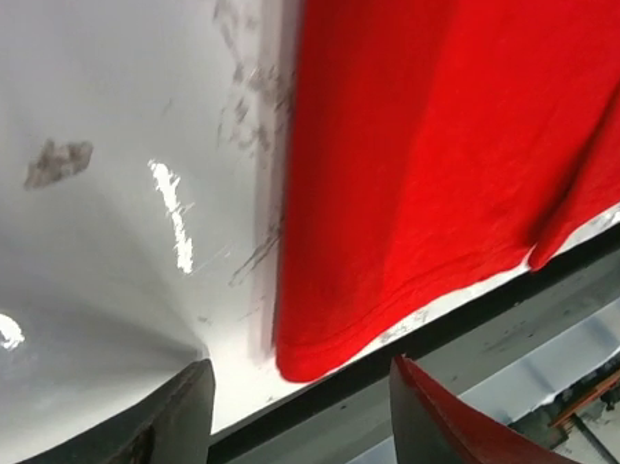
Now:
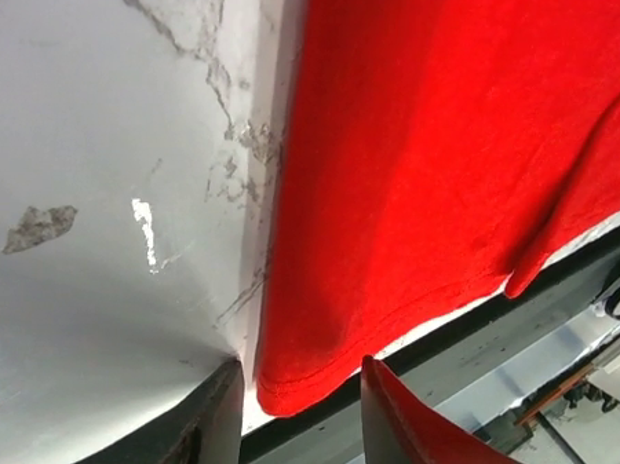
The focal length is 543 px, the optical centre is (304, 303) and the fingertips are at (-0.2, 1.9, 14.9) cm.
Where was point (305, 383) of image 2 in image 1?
[324, 346]
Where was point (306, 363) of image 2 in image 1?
[326, 326]
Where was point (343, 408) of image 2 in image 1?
[364, 387]
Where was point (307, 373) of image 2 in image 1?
[327, 336]
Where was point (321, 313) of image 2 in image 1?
[337, 273]
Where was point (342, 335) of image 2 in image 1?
[360, 298]
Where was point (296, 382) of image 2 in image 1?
[316, 345]
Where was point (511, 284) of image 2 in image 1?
[534, 257]
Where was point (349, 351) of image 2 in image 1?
[368, 316]
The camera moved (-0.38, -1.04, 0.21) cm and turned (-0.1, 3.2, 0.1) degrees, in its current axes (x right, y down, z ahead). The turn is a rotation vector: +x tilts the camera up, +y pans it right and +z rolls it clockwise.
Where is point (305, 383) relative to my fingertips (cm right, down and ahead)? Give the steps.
Match in image 1: (324, 346)
Lens distortion: small
Without the rotation = (324, 346) rotated by (0.1, -3.2, -0.1) degrees = (294, 345)
Disparity in y = 345 - 383 = -38 px
Pixels from centre = 345 - 303 = 42 px
Depth = (focal length · move down - pixels from centre · move ahead) / disparity = (543 · (-1.04) - 42 · 0.21) / (-38) = (-564.72 - 8.82) / (-38) = -573.54 / (-38) = 15.1 cm
Right of the camera = (x - centre x) · depth / focal length = (305 - 304) · 15.1 / 543 = 0.0 cm
Down from the camera = (y - centre y) · depth / focal length = (383 - 303) · 15.1 / 543 = 2.2 cm
From the fingertips = (right, down, depth) - fingertips = (0.0, 2.2, 15.1) - (-0.2, 1.9, 14.9) = (0.2, 0.3, 0.2) cm
Between the fingers? yes
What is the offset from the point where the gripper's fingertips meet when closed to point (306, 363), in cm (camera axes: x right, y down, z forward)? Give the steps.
Match in image 1: (326, 326)
Lens distortion: small
Without the rotation = (326, 326) rotated by (0.1, -3.2, -0.1) degrees = (296, 325)
Disparity in y = 325 - 363 = -38 px
Pixels from centre = 325 - 303 = 22 px
Depth = (focal length · move down - pixels from centre · move ahead) / disparity = (543 · (-1.04) - 22 · 0.21) / (-38) = (-564.72 - 4.62) / (-38) = -569.34 / (-38) = 15.0 cm
Right of the camera = (x - centre x) · depth / focal length = (306 - 304) · 15.0 / 543 = 0.1 cm
Down from the camera = (y - centre y) · depth / focal length = (363 - 303) · 15.0 / 543 = 1.7 cm
From the fingertips = (right, down, depth) - fingertips = (0.1, 1.7, 15.0) - (-0.2, 1.9, 14.9) = (0.3, -0.2, 0.1) cm
Between the fingers? yes
